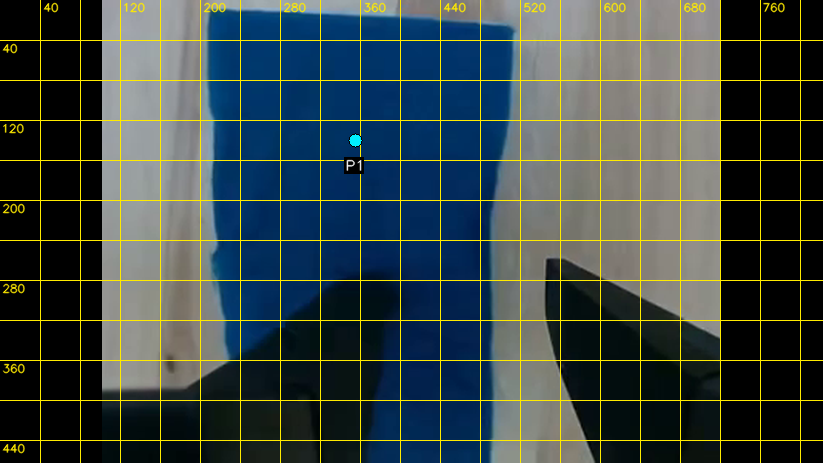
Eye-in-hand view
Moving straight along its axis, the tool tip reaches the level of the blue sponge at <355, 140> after 0.009 metres.
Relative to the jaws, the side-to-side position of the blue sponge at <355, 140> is 0.023 metres to the left.
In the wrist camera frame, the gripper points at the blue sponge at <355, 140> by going up.
